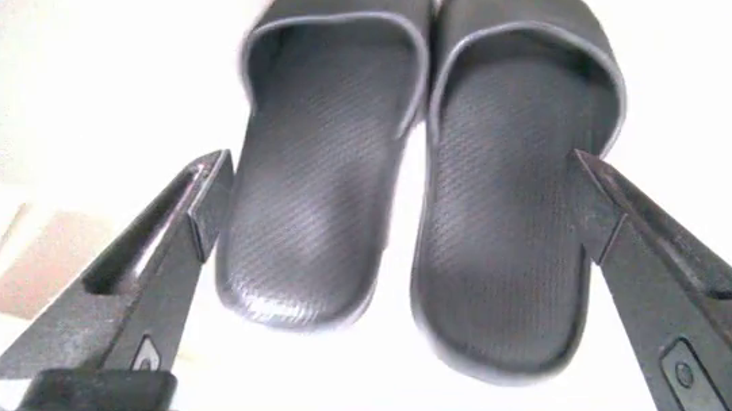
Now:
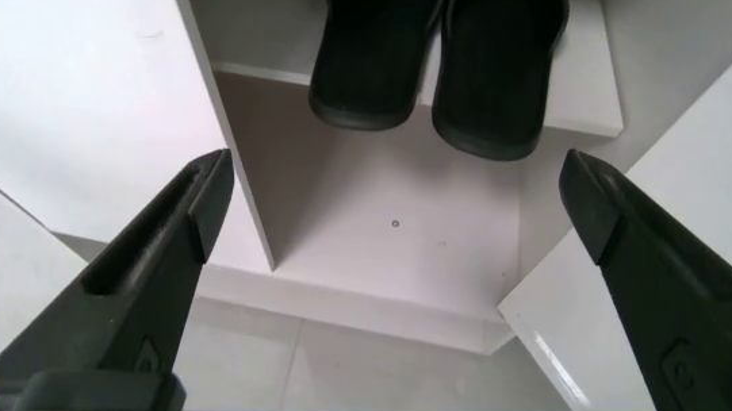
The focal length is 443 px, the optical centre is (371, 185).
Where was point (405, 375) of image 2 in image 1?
out of view
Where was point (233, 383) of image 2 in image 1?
out of view
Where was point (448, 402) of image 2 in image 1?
out of view
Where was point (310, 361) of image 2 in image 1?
out of view
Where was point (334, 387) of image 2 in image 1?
out of view
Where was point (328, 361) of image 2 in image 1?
out of view
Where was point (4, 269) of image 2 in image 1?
out of view
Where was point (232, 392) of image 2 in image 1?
out of view
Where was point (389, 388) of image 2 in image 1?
out of view
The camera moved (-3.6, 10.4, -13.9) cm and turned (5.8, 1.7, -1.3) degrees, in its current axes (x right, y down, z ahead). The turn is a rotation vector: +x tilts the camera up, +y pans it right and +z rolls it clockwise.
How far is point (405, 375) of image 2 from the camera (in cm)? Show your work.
Match in image 1: out of view, so can't triangulate
Depth by eye ≈ 58.3 cm
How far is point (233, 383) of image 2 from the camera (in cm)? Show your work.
Match in image 1: out of view, so can't triangulate
Depth by eye ≈ 59.3 cm
